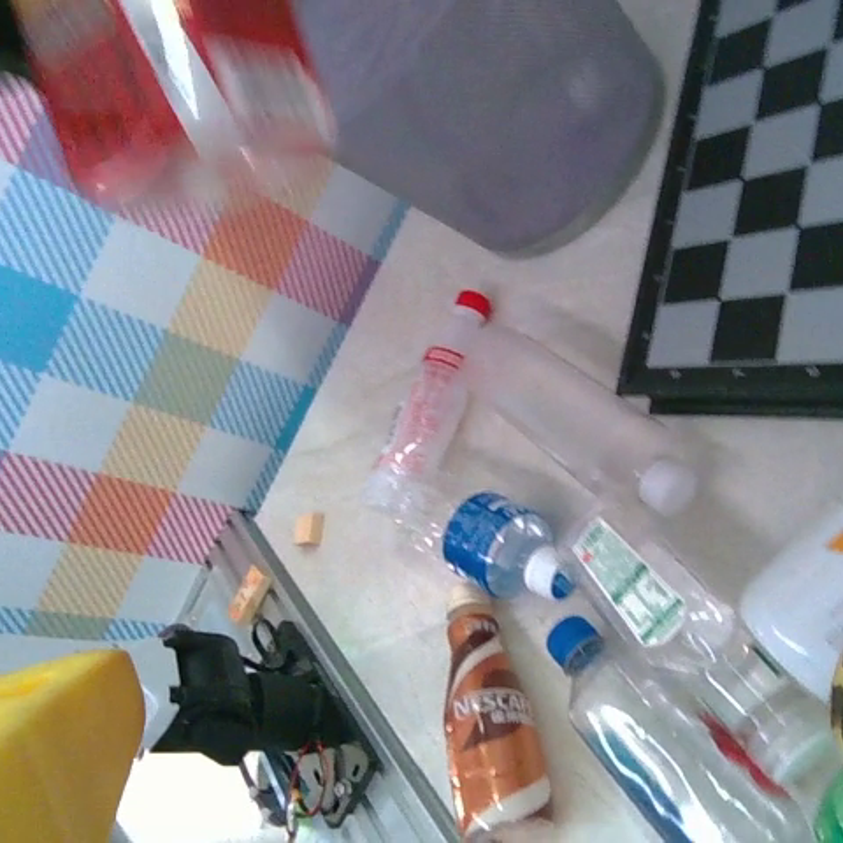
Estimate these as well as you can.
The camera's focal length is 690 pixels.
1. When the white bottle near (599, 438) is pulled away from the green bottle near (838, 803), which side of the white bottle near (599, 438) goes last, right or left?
right
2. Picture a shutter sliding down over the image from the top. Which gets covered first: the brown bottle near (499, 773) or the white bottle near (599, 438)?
the white bottle
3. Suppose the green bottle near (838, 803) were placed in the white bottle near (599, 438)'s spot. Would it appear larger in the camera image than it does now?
no
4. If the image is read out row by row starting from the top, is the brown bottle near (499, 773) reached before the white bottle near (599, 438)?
no
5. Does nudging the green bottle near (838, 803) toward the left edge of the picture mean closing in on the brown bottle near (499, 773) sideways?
yes
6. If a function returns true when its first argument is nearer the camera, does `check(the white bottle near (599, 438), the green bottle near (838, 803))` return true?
no
